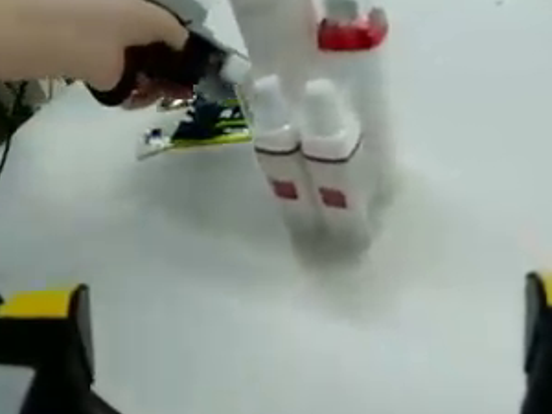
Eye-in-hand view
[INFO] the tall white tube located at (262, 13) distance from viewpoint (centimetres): 20.5
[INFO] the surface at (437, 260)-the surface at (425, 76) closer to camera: surface at (437, 260)
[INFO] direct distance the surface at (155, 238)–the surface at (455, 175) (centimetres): 23.8
